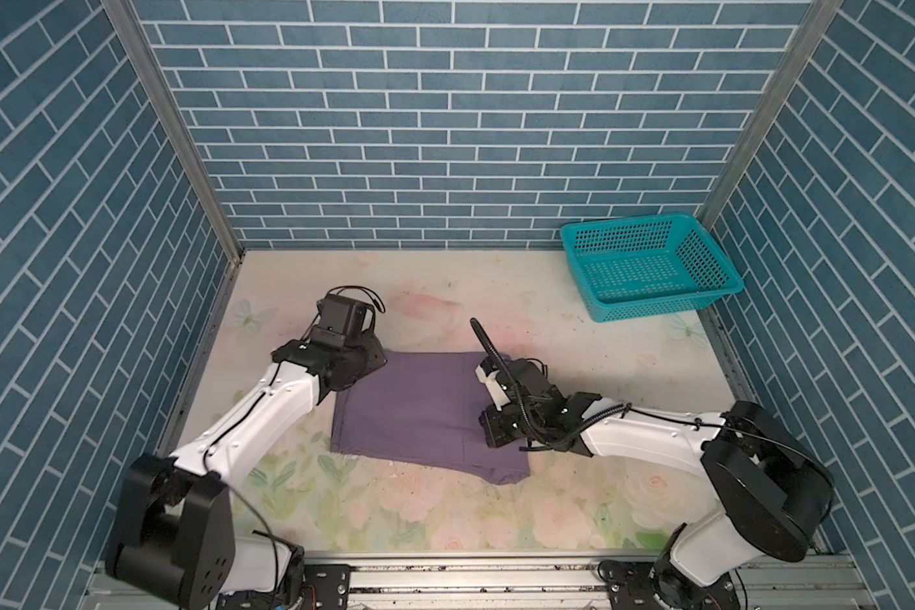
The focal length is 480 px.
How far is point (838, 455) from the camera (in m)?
0.810
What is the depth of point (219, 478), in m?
0.432
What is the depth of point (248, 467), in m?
0.493
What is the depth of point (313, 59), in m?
0.894
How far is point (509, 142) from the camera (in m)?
1.027
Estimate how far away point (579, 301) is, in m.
1.143
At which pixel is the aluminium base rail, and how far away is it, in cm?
(553, 594), 76.5 cm
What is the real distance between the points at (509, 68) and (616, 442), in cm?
69.4
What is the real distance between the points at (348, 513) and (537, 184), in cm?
79.6
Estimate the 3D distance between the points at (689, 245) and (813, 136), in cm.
36.3
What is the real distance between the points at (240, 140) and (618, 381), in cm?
95.4
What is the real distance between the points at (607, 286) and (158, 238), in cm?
99.5
